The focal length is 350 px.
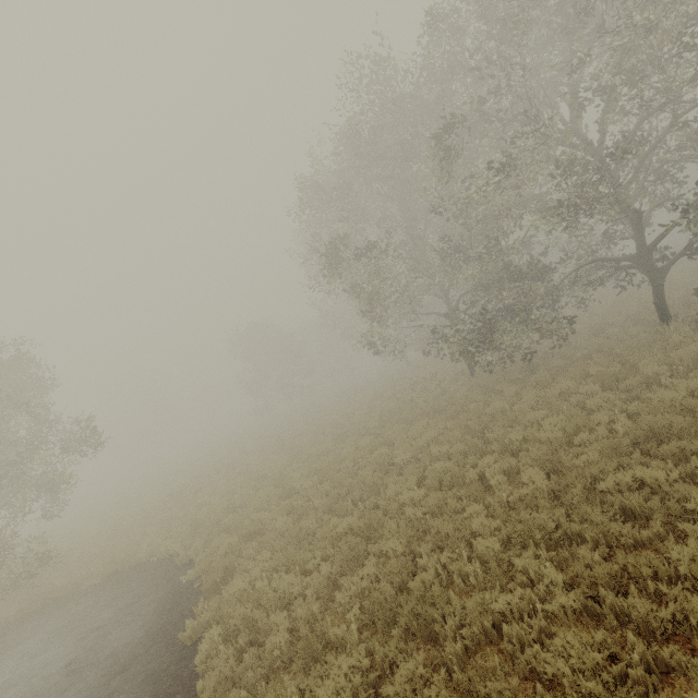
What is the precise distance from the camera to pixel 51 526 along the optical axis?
29484 mm

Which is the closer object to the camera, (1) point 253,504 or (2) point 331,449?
(1) point 253,504

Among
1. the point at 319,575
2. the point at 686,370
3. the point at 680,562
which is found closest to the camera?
the point at 680,562

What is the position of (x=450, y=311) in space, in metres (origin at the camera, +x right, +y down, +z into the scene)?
(5.96, -2.20, 20.41)

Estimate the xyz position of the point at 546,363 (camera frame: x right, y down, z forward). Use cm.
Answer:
(920, 68, 1622)

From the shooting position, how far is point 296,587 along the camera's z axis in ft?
24.7

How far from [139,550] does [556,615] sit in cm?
1536

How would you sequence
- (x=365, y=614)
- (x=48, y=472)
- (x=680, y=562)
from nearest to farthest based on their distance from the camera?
1. (x=680, y=562)
2. (x=365, y=614)
3. (x=48, y=472)

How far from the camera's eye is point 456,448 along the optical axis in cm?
1075

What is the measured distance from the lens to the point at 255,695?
5.45 meters

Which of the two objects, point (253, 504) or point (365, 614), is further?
point (253, 504)

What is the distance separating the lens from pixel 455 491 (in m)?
8.48

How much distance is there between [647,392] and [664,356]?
2.98 metres

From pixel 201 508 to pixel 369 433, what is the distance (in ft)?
28.7

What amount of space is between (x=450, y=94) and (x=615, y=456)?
14785 mm

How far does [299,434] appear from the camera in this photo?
2383 cm

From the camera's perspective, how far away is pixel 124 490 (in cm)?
3397

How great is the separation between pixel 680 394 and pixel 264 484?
578 inches

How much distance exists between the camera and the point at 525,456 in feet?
29.8

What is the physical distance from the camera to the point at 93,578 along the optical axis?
45.3 ft

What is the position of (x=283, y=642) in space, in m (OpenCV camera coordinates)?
(-1.08, 4.82, 5.73)

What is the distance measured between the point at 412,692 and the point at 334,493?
6606 mm

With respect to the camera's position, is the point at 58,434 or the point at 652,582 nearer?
the point at 652,582
